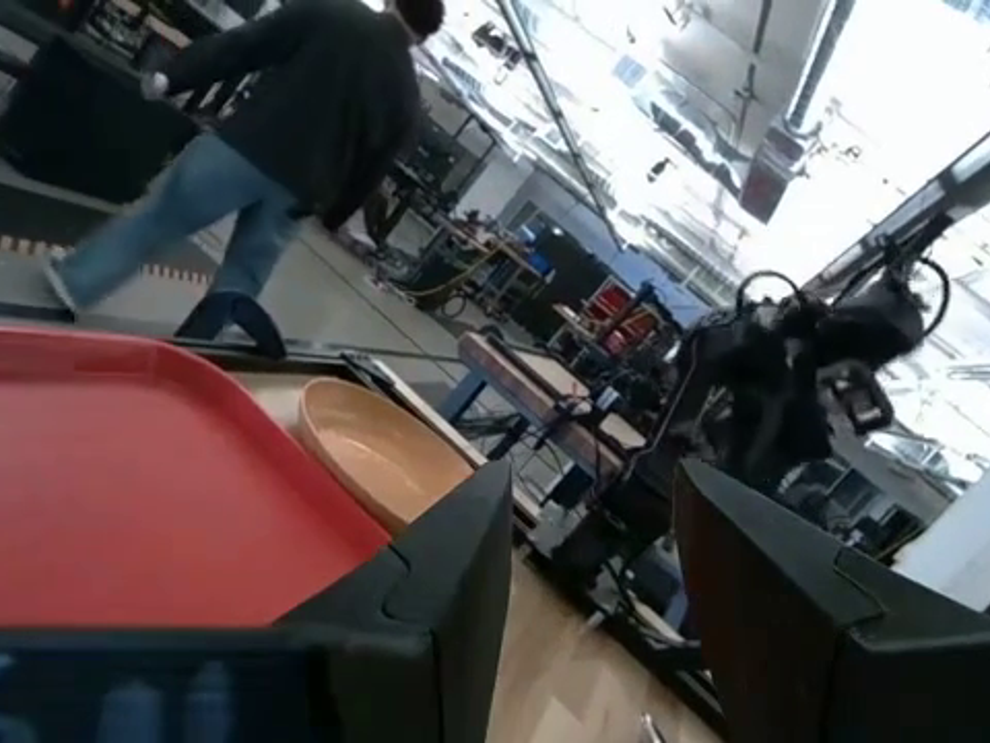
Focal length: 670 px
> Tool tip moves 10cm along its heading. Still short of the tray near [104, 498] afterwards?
yes
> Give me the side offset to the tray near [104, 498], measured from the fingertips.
25.9cm left
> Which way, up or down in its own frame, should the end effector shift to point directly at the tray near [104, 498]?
down
